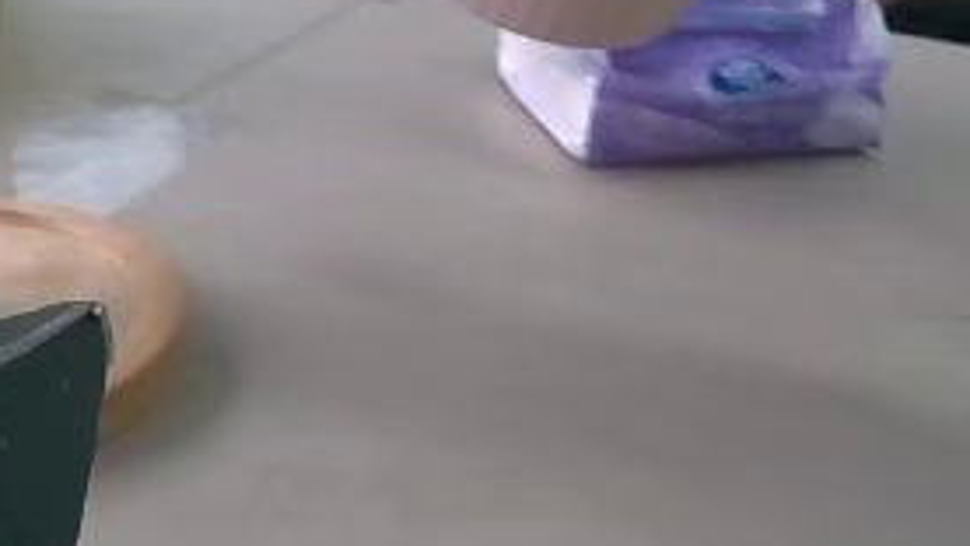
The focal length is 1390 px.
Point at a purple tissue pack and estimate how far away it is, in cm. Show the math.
Location: (772, 68)
Edge pixels: (503, 78), (891, 56)
Span in pixels = √((891 − 503)² + (78 − 56)²) = 389 px
True span ≈ 14.3 cm
Distance from the camera = focal length × true span ÷ span in pixels = 1390 × 14.3 ÷ 389 = 51.1 cm
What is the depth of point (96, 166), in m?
0.457
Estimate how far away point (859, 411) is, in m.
0.351
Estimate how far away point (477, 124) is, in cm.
51.9
